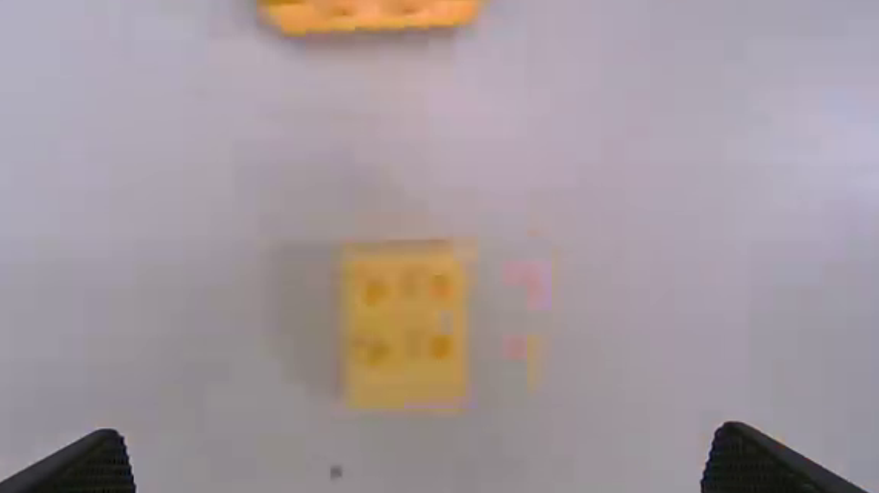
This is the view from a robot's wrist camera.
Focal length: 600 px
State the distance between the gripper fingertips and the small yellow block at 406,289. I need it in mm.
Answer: 68 millimetres
